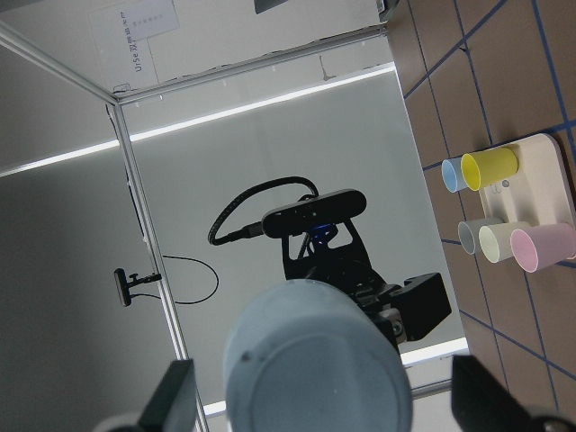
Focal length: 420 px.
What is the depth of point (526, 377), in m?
1.02
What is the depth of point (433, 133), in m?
1.19
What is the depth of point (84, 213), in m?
2.46
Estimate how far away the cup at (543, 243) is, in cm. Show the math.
True size ≈ 6.6 cm
Endpoints: (541, 226), (547, 265)
Size in pixels = √((547 − 541)² + (265 − 226)²) = 39 px
Distance from the camera = focal length × true size ÷ size in pixels = 420 × 6.6 ÷ 39 = 71.1 cm
